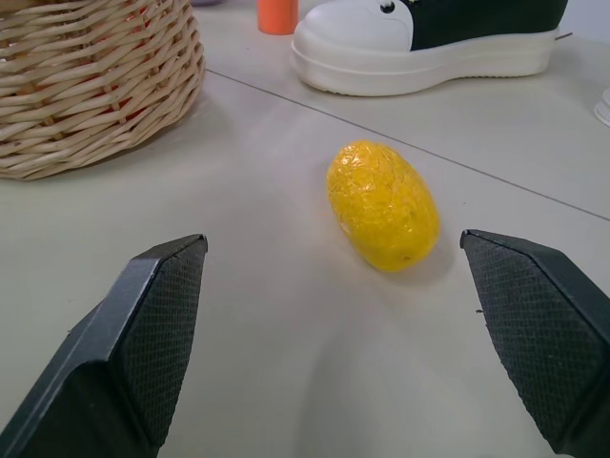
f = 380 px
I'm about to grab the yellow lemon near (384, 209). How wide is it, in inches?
1.8 in.
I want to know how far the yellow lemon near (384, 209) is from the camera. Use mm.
164 mm.
